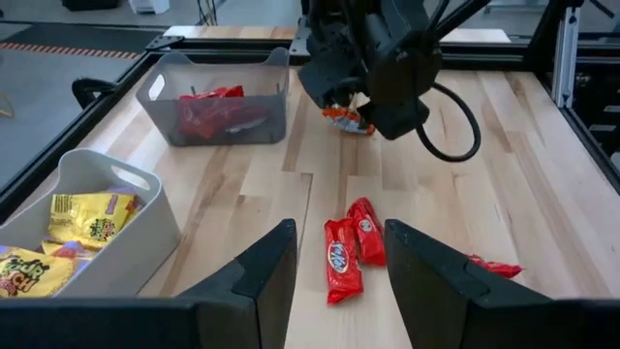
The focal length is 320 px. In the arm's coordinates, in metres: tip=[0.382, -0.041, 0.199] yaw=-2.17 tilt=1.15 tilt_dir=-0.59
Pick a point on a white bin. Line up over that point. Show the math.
White bin: at (117, 272)
Where the gripper would land: below the image
Error right in the image ≈ -0.182 m
Error up in the image ≈ 0.070 m
Image right, in the arm's axes = (cos(yaw), sin(yaw)) = (cos(-2.17), sin(-2.17)) = (-0.564, -0.826)
Image up, in the arm's axes = (-sin(yaw), cos(yaw)) = (0.826, -0.564)
Move = error right * image right + error up * image up = -0.182 * (-0.564, -0.826) + 0.070 * (0.826, -0.564) = (0.160, 0.111) m
Goal = tip + move = (0.382, -0.041) + (0.160, 0.111) = (0.542, 0.070) m
Distance to move = sqrt(0.160^2 + 0.111^2) = 0.195 m
Lined up before the move (within 0.02 m)? 0.195 >= 0.02, so no
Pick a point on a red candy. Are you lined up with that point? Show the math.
Red candy: at (343, 269)
Where the gripper would land: below the image
Error right in the image ≈ 0.016 m
Error up in the image ≈ 0.090 m
Image right, in the arm's axes = (cos(yaw), sin(yaw)) = (cos(-2.17), sin(-2.17)) = (-0.564, -0.826)
Image up, in the arm's axes = (-sin(yaw), cos(yaw)) = (0.826, -0.564)
Move = error right * image right + error up * image up = 0.016 * (-0.564, -0.826) + 0.090 * (0.826, -0.564) = (0.065, -0.064) m
Goal = tip + move = (0.382, -0.041) + (0.065, -0.064) = (0.447, -0.105) m
Distance to move = sqrt(0.065^2 + (-0.064)^2) = 0.091 m
Lined up (within 0.02 m)? 0.091 >= 0.02, so no
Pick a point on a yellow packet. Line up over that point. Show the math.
Yellow packet: at (89, 214)
Where the gripper would land: below the image
Error right in the image ≈ -0.243 m
Error up in the image ≈ 0.137 m
Image right, in the arm's axes = (cos(yaw), sin(yaw)) = (cos(-2.17), sin(-2.17)) = (-0.564, -0.826)
Image up, in the arm's axes = (-sin(yaw), cos(yaw)) = (0.826, -0.564)
Move = error right * image right + error up * image up = -0.243 * (-0.564, -0.826) + 0.137 * (0.826, -0.564) = (0.250, 0.123) m
Goal = tip + move = (0.382, -0.041) + (0.250, 0.123) = (0.632, 0.082) m
Distance to move = sqrt(0.250^2 + 0.123^2) = 0.279 m
Lined up before the move (within 0.02 m)? 0.279 >= 0.02, so no
